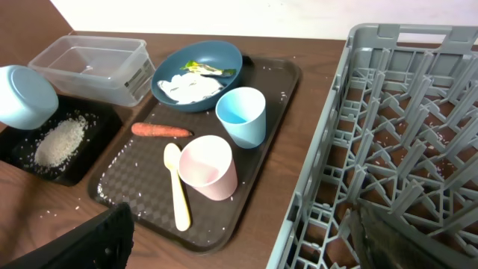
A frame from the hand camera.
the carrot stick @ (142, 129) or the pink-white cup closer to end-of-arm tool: the pink-white cup
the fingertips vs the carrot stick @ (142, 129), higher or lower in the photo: lower
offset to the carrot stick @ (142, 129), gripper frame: left: 186 mm, down: 118 mm, forward: 358 mm
